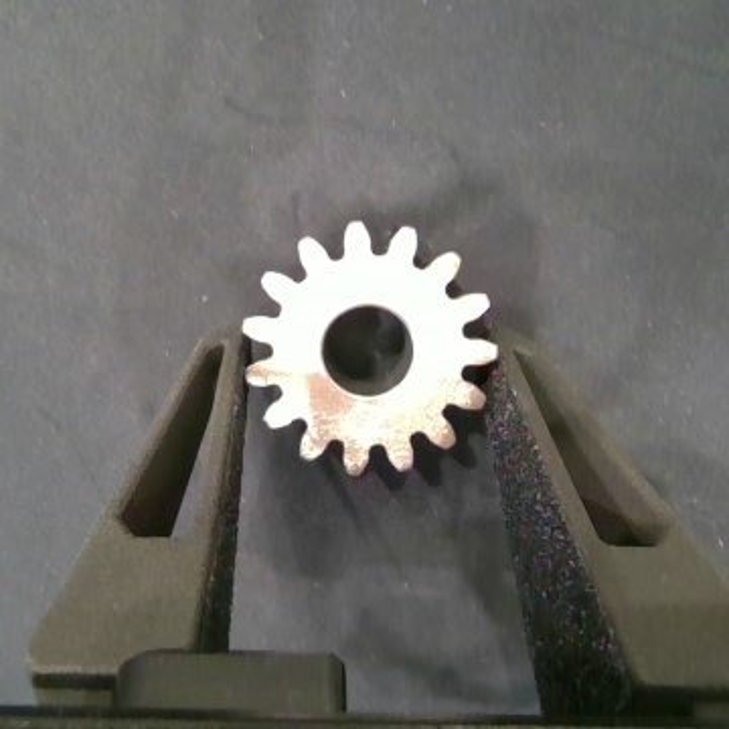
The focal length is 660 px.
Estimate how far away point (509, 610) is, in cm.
14.0
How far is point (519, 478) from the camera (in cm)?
10.0
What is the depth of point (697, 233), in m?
0.13
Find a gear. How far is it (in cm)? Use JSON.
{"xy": [369, 282], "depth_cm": 11.4}
